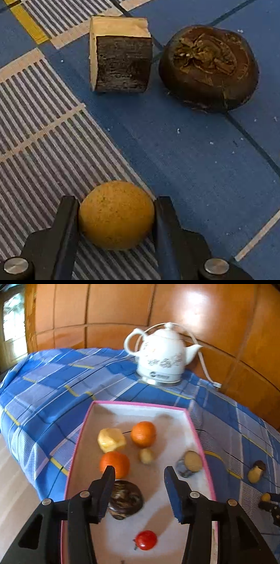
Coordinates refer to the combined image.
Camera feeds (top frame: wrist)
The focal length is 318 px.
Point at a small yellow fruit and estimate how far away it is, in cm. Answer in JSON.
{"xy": [116, 215], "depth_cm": 10.3}
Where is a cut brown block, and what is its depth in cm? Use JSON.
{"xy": [120, 61], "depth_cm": 12.2}
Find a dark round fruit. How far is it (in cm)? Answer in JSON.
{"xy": [208, 67], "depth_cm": 12.8}
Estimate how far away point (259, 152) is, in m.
0.14
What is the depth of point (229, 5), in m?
0.17
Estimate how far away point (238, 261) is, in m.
0.11
